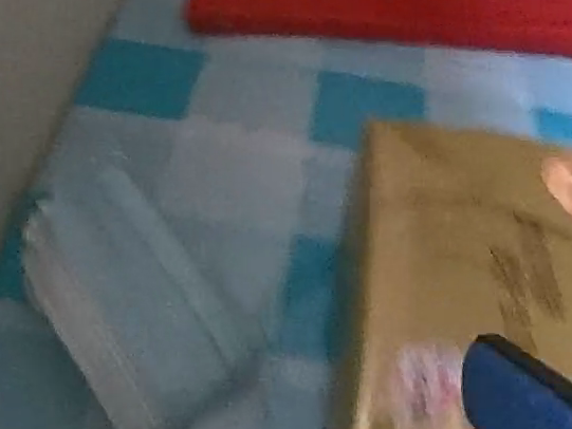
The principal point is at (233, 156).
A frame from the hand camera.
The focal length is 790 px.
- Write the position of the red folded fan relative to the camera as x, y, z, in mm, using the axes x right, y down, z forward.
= [114, -75, 414]
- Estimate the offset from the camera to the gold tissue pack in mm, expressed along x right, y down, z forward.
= [80, 37, 219]
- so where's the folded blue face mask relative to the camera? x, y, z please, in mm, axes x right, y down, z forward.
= [-26, 48, 248]
